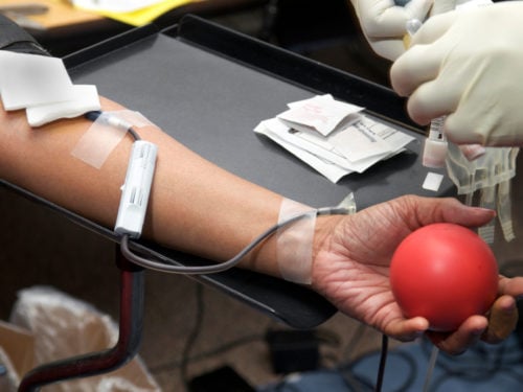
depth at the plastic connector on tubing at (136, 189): 82.5cm
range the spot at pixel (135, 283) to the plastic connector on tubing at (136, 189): 7.3cm
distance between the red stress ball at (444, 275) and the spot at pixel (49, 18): 55.6cm
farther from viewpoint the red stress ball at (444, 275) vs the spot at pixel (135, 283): the spot at pixel (135, 283)
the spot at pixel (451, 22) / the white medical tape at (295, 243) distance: 18.8cm
